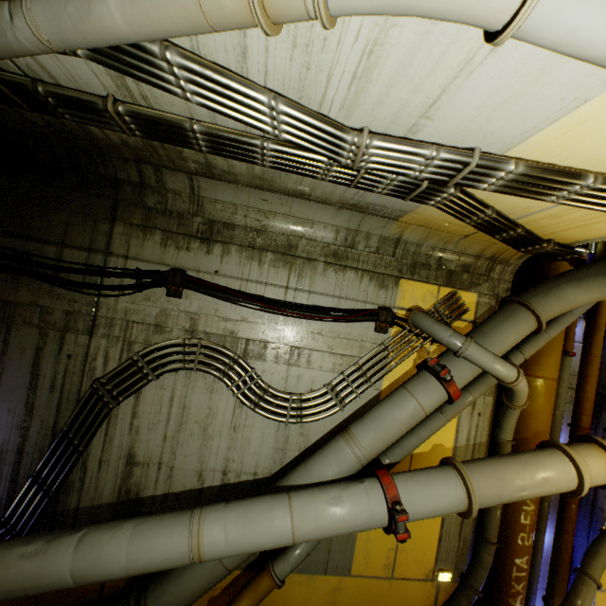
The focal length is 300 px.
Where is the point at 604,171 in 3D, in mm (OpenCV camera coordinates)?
(2321, -1009, 2332)

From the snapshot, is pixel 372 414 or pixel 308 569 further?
pixel 308 569

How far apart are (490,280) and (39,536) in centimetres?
651

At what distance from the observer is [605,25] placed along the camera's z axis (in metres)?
1.09

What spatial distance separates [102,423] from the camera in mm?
4016

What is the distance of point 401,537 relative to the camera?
10.2ft

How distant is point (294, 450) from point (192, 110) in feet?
13.9

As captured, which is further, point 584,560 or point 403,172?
point 584,560

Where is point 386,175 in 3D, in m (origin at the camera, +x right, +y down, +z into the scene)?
(0.77, -1.17, 2.78)

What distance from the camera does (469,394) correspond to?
4344mm

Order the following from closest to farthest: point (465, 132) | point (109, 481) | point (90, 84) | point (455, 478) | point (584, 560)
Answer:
point (465, 132) < point (90, 84) < point (455, 478) < point (109, 481) < point (584, 560)

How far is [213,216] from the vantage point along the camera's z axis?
4.23 m

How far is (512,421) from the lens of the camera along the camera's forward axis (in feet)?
14.8

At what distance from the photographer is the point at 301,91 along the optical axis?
2043 millimetres

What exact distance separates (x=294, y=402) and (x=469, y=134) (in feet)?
11.9

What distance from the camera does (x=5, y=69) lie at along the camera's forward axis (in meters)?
2.37

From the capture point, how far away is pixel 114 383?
3984 mm

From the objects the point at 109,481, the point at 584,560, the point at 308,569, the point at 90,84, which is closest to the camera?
the point at 90,84

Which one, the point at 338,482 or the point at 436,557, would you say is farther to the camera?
the point at 436,557

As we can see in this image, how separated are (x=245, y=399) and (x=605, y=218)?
15.1 feet

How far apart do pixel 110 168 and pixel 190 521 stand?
4.27m

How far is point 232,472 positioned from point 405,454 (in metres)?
2.44

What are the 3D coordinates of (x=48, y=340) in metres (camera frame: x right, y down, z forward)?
(-3.32, 0.49, 3.96)
